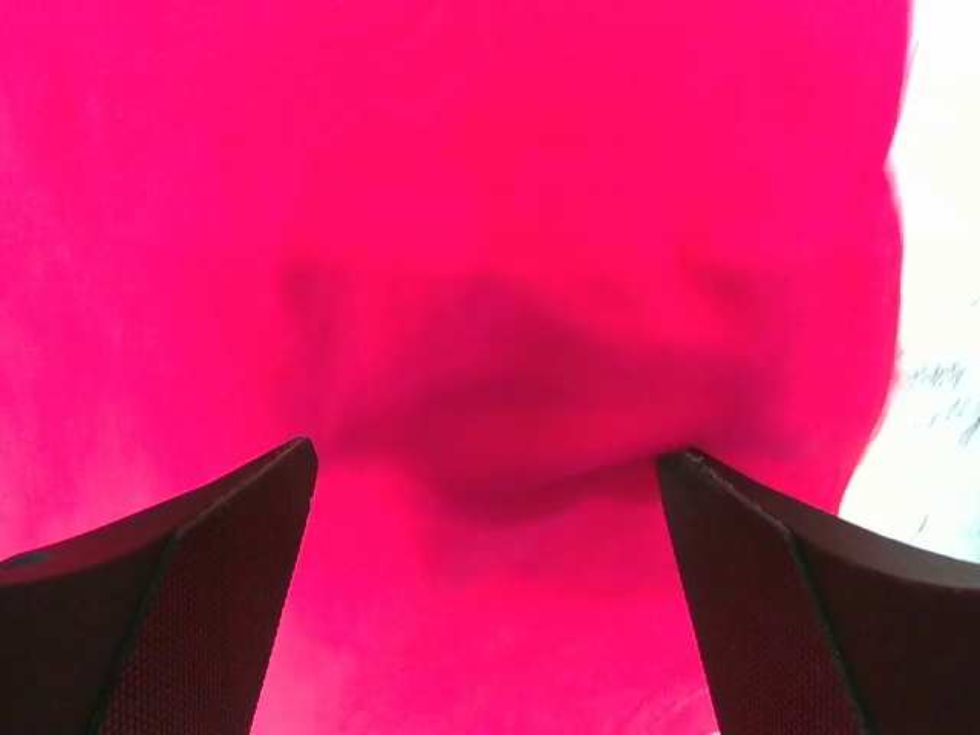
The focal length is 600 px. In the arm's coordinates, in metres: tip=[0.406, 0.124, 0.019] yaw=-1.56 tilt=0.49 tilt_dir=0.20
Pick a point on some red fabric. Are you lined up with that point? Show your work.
Red fabric: pixel (512, 251)
Going straight down, the gripper lands at: (484, 451)
Offset right in the image ≈ 0.006 m
Offset up in the image ≈ 0.049 m
Image right, in the arm's axes = (cos(yaw), sin(yaw)) = (cos(-1.56), sin(-1.56)) = (0.011, -1.000)
Image up, in the arm's axes = (-sin(yaw), cos(yaw)) = (1.000, 0.011)
Move = offset right × image right + offset up × image up = 0.006 × (0.011, -1.000) + 0.049 × (1.000, 0.011) = (0.049, -0.005) m
Target = tip + move = (0.406, 0.124) + (0.049, -0.005) = (0.455, 0.119) m
Distance to move = √(0.049² + (-0.005)²) = 0.049 m
Lined up (within 0.02 m)? 0.049 ≥ 0.02, so no
